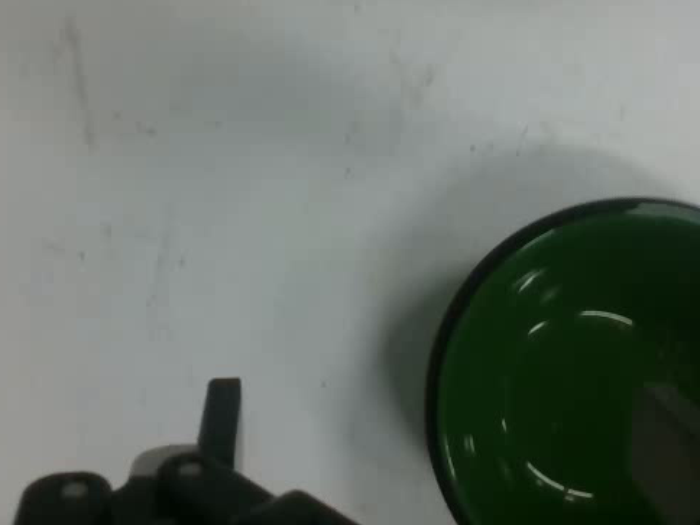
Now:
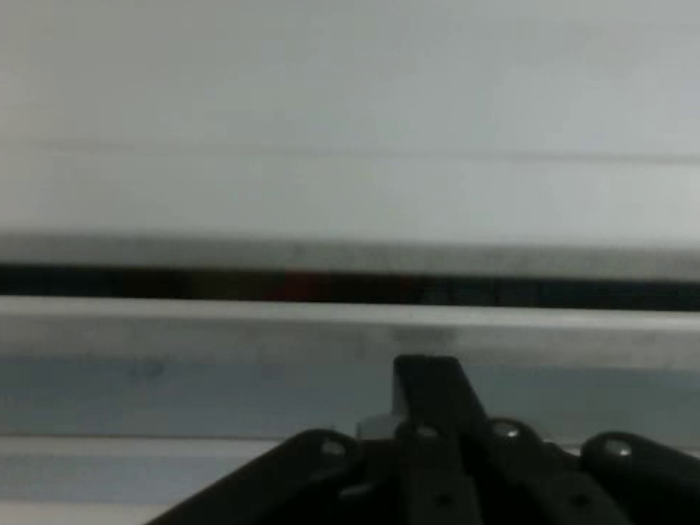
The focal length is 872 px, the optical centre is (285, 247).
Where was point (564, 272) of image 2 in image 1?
out of view
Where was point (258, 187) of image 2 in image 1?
out of view
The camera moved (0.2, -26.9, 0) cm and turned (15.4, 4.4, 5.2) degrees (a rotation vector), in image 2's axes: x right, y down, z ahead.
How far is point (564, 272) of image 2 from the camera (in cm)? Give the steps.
Match in image 1: out of view, so can't triangulate
Estimated depth ≈ 18.5 cm
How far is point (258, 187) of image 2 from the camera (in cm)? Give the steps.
Match in image 1: out of view, so can't triangulate
Estimated depth ≈ 18.6 cm
